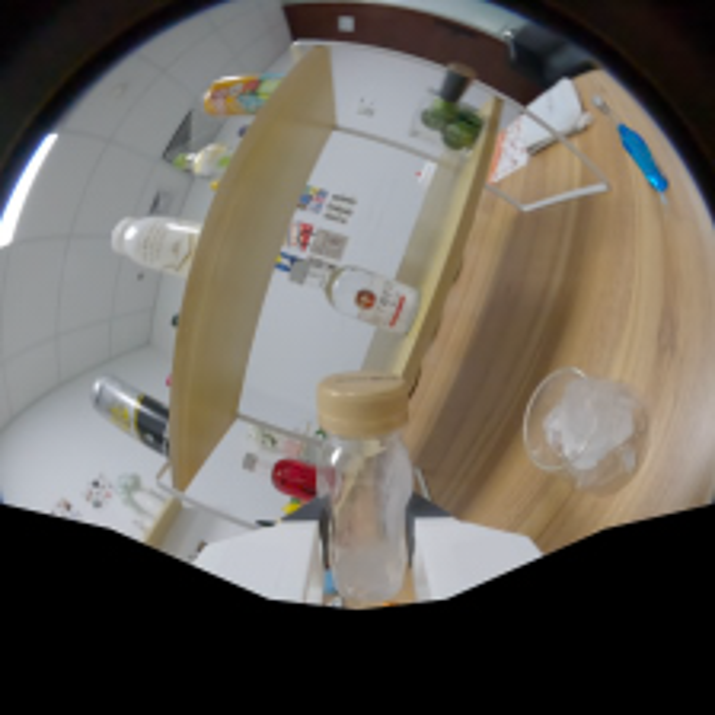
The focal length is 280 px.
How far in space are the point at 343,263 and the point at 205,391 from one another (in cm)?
182.6

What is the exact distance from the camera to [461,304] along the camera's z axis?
515mm

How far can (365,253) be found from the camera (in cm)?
191.2

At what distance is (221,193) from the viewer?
0.154 m

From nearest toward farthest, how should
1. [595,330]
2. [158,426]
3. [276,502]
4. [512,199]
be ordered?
[595,330] < [158,426] < [512,199] < [276,502]

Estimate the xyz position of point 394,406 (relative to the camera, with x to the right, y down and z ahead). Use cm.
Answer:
(1.3, 1.6, 9.5)

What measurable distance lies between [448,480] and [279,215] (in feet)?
1.327

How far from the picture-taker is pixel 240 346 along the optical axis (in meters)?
0.329

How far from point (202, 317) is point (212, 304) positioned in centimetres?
1.6

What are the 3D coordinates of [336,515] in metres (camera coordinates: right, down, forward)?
(-0.009, 0.064, 0.102)

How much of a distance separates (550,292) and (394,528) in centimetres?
30.0

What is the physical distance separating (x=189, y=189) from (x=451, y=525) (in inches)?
104.79

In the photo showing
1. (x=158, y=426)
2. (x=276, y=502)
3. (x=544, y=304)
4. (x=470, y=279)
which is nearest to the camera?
(x=158, y=426)

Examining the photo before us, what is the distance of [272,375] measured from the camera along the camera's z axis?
2140 mm

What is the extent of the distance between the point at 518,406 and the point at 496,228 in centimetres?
35.4

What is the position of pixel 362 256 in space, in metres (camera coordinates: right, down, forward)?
(0.033, -0.739, 1.917)

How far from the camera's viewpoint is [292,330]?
80.66 inches

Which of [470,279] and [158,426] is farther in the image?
[470,279]

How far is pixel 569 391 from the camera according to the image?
0.139 metres

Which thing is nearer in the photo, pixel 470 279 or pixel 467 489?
pixel 467 489

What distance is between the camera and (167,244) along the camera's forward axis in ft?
0.587

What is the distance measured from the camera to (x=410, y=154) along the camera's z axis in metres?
1.702

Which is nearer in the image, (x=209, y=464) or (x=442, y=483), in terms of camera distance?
(x=442, y=483)
